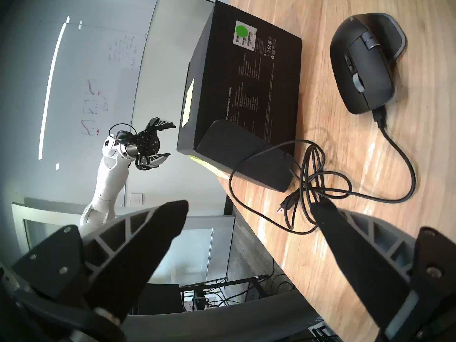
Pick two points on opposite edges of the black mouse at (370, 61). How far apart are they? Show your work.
Physical size ~ 6.6 cm
Edge pixels: (332, 68), (397, 57)
Size in the image = sqrt((397 - 332)**2 + (68 - 57)**2) = 66 px
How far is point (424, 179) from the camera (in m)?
0.14
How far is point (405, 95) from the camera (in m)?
0.16
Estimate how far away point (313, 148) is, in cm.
23.6
